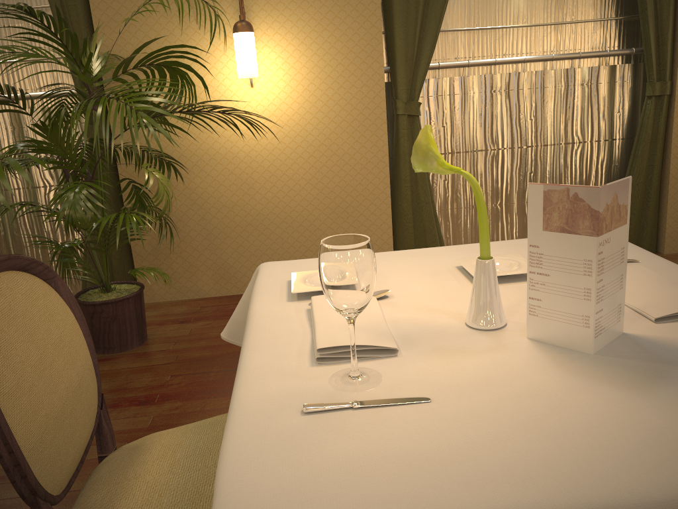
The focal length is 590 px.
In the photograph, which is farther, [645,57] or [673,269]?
[645,57]

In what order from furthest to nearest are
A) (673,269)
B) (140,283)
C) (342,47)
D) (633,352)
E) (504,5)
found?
(504,5) → (342,47) → (140,283) → (673,269) → (633,352)

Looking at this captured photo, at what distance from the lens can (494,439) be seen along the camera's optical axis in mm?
746

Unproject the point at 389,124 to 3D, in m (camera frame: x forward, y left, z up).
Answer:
(3.79, -0.33, 0.84)

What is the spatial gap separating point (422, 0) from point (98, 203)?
217 cm

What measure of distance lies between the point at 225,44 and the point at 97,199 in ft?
3.77

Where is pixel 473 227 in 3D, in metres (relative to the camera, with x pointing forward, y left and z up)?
(4.00, -0.91, 0.18)

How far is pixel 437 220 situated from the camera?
385 centimetres

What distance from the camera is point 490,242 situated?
1668mm

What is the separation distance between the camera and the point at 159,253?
12.1 feet

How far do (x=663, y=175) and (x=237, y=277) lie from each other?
2.89 meters

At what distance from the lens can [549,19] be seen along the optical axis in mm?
3745

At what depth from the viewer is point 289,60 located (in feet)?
11.4

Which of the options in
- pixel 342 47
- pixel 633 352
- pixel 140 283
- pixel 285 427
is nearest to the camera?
pixel 285 427

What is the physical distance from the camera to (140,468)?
1183mm

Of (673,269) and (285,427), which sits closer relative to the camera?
(285,427)

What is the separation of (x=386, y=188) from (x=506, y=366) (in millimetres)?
2832

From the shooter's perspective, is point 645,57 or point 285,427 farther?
point 645,57

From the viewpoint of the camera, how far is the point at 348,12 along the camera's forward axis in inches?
135

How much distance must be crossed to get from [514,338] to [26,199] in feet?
11.7

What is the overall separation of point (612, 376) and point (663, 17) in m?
3.54

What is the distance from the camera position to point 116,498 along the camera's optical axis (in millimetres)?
1112

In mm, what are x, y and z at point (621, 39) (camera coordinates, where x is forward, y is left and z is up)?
(3815, -1835, 1396)
